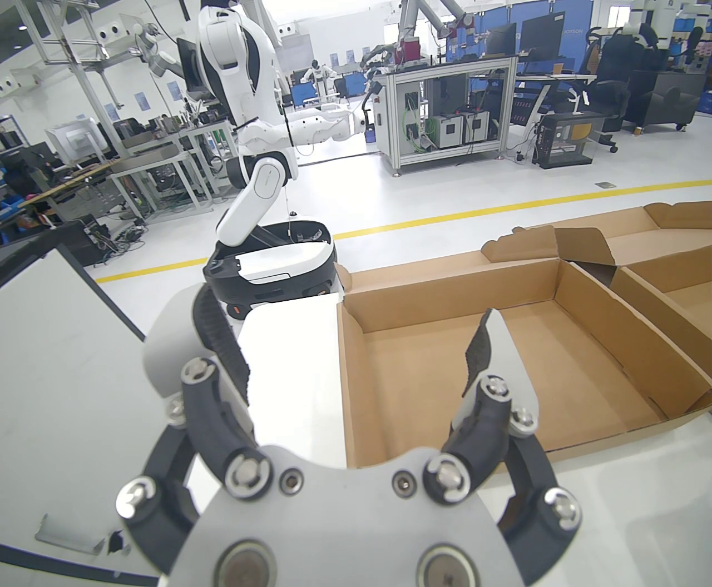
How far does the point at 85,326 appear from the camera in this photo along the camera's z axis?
399 millimetres

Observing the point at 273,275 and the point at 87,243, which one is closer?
the point at 273,275

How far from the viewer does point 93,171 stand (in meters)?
2.707

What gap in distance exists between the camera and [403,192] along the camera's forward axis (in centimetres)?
255.7

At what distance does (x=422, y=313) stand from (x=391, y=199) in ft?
7.633

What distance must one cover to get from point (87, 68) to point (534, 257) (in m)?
5.287

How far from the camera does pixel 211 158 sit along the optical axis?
11.076ft

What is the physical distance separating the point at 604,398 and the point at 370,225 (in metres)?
2.039

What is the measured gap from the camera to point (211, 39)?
77.1 centimetres

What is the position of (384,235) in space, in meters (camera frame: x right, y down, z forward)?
(0.278, -0.466, 2.016)

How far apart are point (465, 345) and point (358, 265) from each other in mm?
1464

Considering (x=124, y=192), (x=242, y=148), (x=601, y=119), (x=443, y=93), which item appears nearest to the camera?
(x=242, y=148)

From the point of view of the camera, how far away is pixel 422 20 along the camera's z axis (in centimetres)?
292.3

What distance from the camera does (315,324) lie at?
0.440m

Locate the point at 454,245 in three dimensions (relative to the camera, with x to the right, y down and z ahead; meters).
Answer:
(0.715, -0.349, 1.771)

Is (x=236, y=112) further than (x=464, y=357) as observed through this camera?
Yes

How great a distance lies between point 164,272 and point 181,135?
6.584ft

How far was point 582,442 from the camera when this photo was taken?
239mm

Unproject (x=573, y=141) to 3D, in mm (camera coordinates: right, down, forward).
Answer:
(2176, -1503, 2392)

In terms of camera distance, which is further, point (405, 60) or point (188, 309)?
point (405, 60)

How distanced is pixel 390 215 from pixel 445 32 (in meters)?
2.342

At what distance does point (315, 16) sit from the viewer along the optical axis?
13.281 ft

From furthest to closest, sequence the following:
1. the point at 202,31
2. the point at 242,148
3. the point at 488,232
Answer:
the point at 488,232 > the point at 242,148 > the point at 202,31
